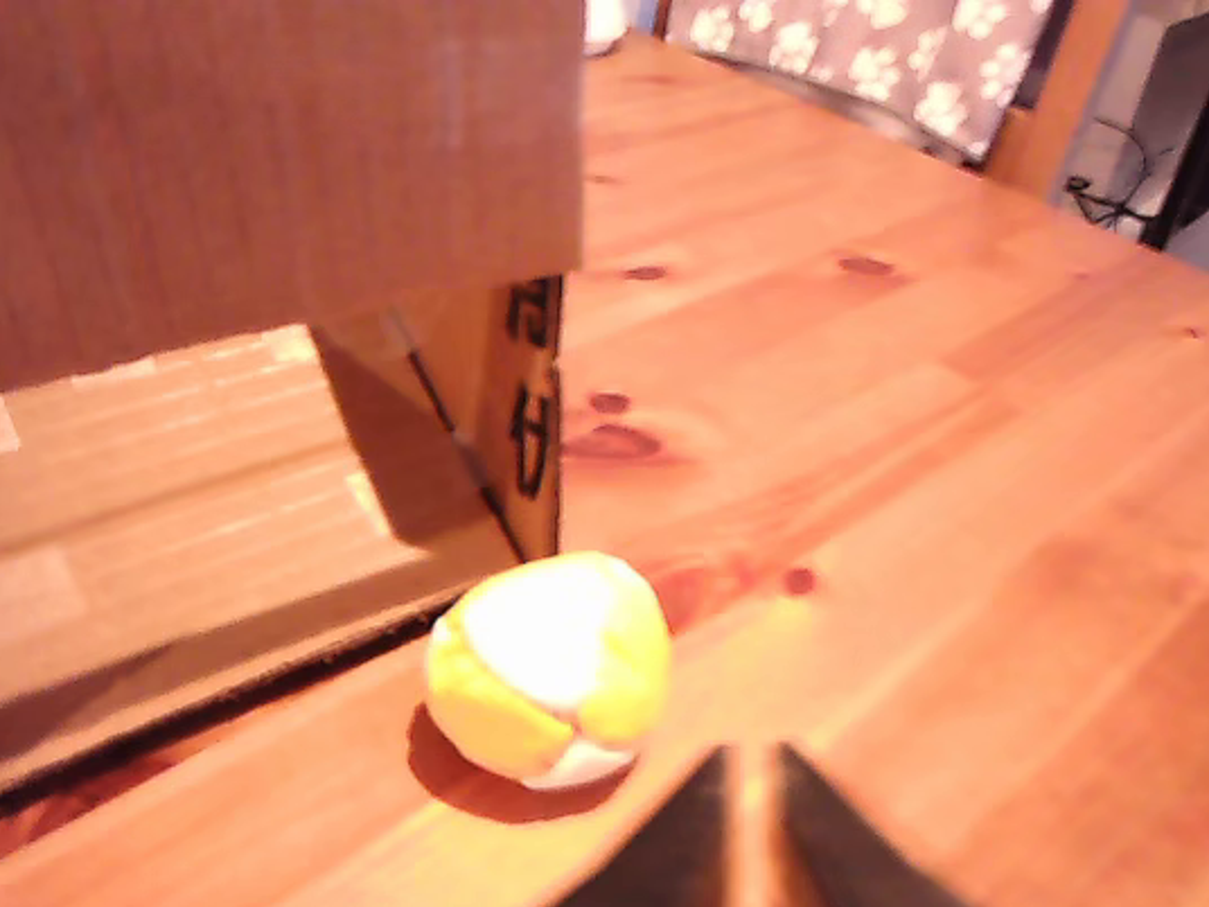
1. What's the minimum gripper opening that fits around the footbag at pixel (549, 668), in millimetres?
My estimate is 58 millimetres.
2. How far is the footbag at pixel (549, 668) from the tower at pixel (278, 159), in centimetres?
11 centimetres
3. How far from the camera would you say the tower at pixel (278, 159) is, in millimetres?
Close to 180 millimetres.
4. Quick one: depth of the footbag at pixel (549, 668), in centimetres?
That's 22 centimetres.
